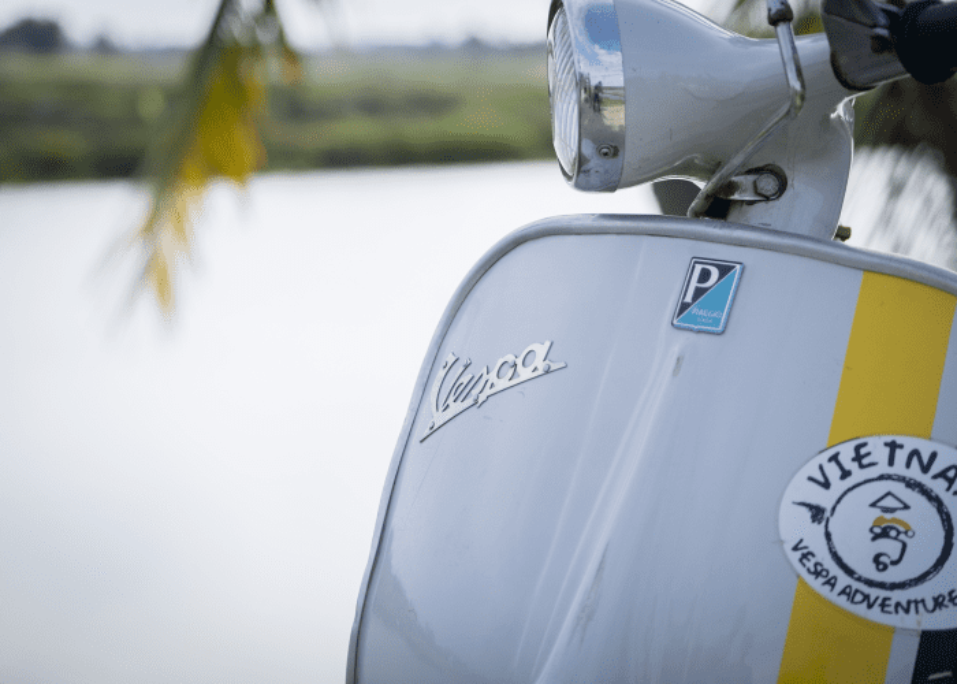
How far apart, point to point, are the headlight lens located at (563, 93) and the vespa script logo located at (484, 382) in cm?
20.1
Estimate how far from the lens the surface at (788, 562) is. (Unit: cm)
83.5
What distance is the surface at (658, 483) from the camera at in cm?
86.3
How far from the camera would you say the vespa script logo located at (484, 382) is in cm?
96.0
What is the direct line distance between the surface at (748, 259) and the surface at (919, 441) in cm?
14.9
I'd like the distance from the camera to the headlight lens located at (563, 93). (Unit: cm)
97.7
